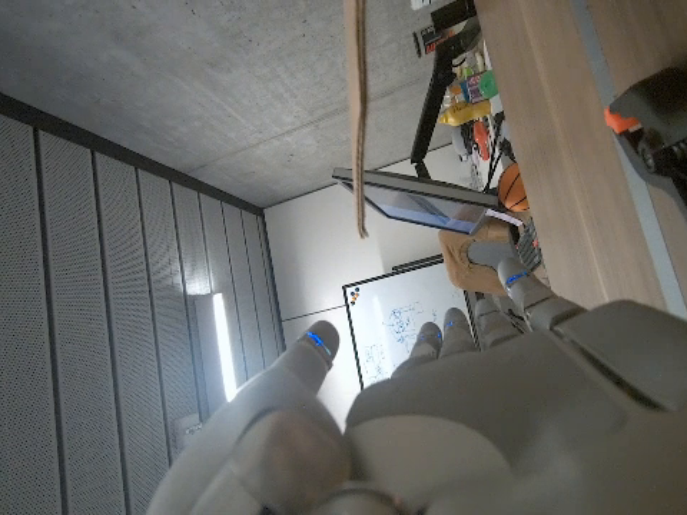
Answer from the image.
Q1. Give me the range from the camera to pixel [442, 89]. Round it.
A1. 3 feet.

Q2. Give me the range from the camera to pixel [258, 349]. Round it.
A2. 7 feet.

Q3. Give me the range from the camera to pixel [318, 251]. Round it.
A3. 8 feet.

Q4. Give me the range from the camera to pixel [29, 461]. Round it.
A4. 4 feet.

